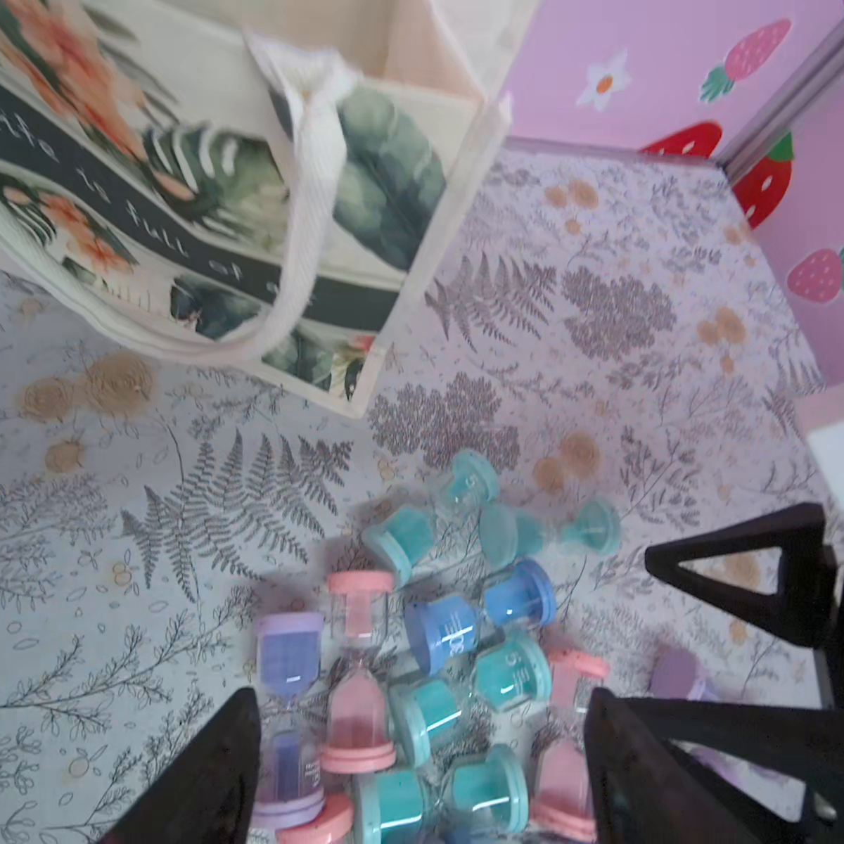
Q: What forward distance along the approach axis separates the fingertips from the canvas bag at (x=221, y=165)? Answer in a sentence.
A: Projected onto the approach axis, the distance from the fingertips to the canvas bag comes to 14.2 centimeters.
Q: sideways offset the canvas bag vs gripper
Answer in a sentence.
A: To be in line with the canvas bag, the fingertips should slide 7.8 centimeters to the left.
